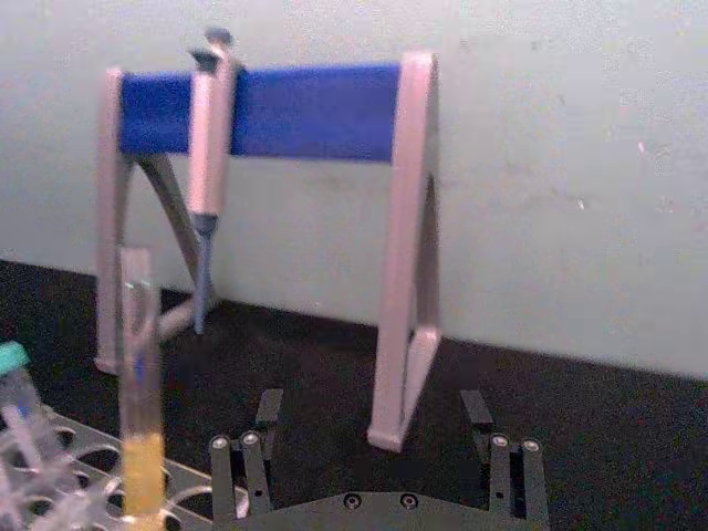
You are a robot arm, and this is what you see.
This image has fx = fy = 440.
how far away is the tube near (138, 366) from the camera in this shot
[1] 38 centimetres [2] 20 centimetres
2
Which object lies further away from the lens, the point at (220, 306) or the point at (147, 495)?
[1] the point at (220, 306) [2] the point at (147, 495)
1
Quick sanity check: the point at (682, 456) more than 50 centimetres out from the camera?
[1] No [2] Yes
1
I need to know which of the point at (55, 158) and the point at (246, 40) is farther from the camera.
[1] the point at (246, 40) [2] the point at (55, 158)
2
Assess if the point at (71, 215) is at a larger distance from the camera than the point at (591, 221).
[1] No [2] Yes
2
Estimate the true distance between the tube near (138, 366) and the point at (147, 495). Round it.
6 centimetres
